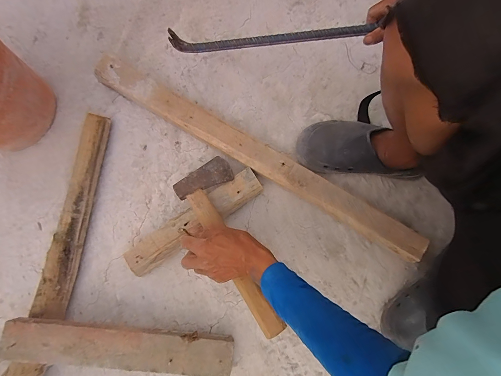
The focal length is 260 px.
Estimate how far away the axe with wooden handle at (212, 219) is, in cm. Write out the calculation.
Opposite edges: (189, 173), (286, 327)
Physical span ≈ 34.3 cm
Span in the image = sqrt((286 - 189)^2 + (327 - 173)^2) = 182 px
Depth = focal length * physical span / span in the image = 260 * 34.3 / 182 = 49.0 cm
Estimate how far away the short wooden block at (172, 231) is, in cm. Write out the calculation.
Opposite edges: (128, 267), (256, 176)
Physical span ≈ 31.8 cm
Span in the image = sqrt((256 - 128)^2 + (267 - 176)^2) = 157 px
Depth = focal length * physical span / span in the image = 260 * 31.8 / 157 = 52.7 cm
